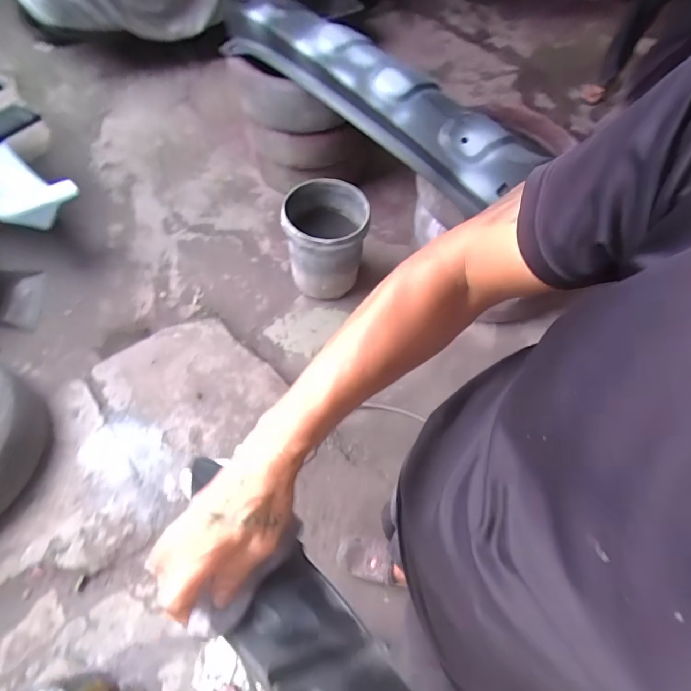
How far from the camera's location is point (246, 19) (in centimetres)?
146.3

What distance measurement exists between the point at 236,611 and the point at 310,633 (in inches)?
2.40

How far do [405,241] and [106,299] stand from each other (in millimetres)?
1230

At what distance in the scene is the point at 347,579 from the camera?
1.176 meters

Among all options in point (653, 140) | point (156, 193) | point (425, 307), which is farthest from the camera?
point (156, 193)

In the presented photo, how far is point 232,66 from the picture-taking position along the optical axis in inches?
63.35

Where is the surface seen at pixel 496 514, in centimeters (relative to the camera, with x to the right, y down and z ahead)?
(10.4, 11.6, 29.3)

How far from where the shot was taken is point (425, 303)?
0.362m

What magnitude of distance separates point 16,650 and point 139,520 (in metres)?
0.381

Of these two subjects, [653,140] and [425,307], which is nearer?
[653,140]

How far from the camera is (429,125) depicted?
1.181 meters

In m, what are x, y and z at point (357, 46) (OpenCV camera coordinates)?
(0.034, -0.886, 1.264)

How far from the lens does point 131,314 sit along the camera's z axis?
1.636 meters

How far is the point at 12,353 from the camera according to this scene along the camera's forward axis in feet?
4.904

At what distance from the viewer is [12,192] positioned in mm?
1444

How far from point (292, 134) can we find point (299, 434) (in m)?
1.575

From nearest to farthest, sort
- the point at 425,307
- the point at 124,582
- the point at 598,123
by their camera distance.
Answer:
1. the point at 425,307
2. the point at 124,582
3. the point at 598,123

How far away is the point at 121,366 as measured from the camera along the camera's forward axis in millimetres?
1477

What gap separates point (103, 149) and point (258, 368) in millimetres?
1419

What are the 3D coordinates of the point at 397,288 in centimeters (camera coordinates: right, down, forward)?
(4.5, -4.9, 36.6)

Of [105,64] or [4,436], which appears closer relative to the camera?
[4,436]

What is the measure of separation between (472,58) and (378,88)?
1493 millimetres
